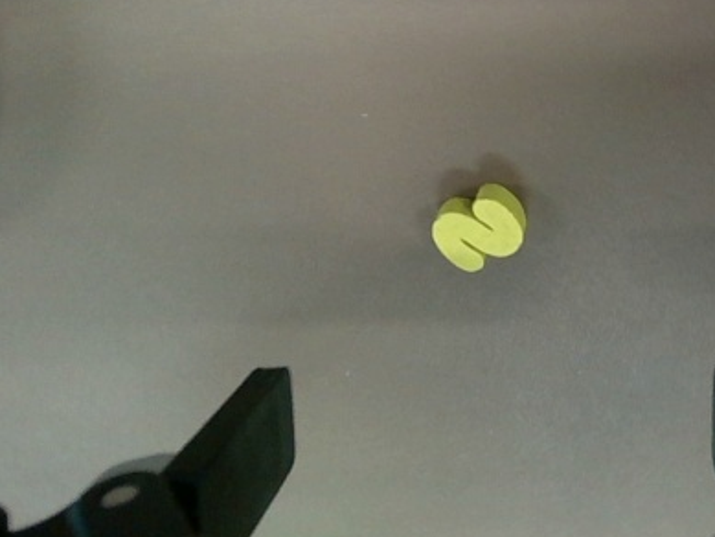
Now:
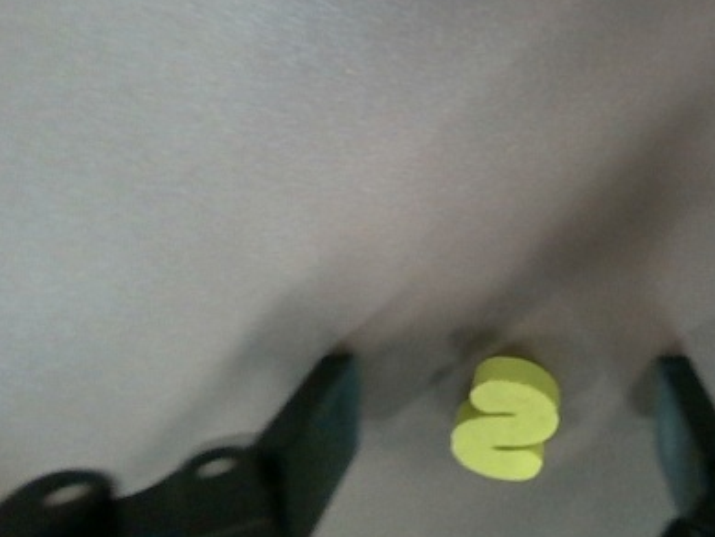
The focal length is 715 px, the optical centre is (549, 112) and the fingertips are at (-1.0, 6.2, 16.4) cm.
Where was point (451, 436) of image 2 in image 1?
[438, 216]
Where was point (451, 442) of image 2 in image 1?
[435, 219]
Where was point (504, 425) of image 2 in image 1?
[480, 231]
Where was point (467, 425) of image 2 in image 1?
[456, 216]
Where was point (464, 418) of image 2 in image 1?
[456, 210]
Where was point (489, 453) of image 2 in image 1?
[456, 241]
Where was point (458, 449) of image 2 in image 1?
[437, 226]
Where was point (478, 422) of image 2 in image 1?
[465, 219]
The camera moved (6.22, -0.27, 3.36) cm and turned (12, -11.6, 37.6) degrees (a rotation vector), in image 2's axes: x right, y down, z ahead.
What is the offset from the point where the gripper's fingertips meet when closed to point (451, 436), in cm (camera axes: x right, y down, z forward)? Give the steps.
Match in image 1: (438, 216)
Lens distortion: small
With the camera's turn undone = (438, 216) rotated by (-12, 11.6, -37.6) degrees = (713, 368)
Shift in x = 713 - 451 = 262 px
Pixels from centre = 713 - 549 = 164 px
Depth = (focal length * move right - pixels from centre * move ahead) / shift = (715 * 6.22 - 164 * 3.36) / 262 = (4447.3 - 551.04) / 262 = 3896.26 / 262 = 14.9 cm
Right of the camera = (x - centre x) * depth / focal length = (451 - 549) * 14.9 / 715 = -2.0 cm
Down from the camera = (y - centre y) * depth / focal length = (436 - 112) * 14.9 / 715 = 6.8 cm
Offset = (right, down, depth) - fingertips = (-2.0, 6.8, 14.9) - (-1.0, 6.2, 16.4) = (-1.0, 0.6, -1.5) cm
Between the fingers? yes
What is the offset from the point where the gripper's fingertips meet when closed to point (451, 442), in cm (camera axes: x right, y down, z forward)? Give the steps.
Match in image 1: (435, 219)
Lens distortion: small
With the camera's turn undone = (435, 219) rotated by (-12, 11.6, -37.6) degrees = (712, 373)
Shift in x = 712 - 451 = 261 px
Pixels from centre = 712 - 549 = 163 px
Depth = (focal length * move right - pixels from centre * move ahead) / shift = (715 * 6.22 - 163 * 3.36) / 261 = (4447.3 - 547.68) / 261 = 3899.62 / 261 = 14.9 cm
Right of the camera = (x - centre x) * depth / focal length = (451 - 549) * 14.9 / 715 = -2.0 cm
Down from the camera = (y - centre y) * depth / focal length = (442 - 112) * 14.9 / 715 = 6.9 cm
Offset = (right, down, depth) - fingertips = (-2.0, 6.9, 14.9) - (-1.0, 6.2, 16.4) = (-1.0, 0.7, -1.5) cm
Between the fingers? yes
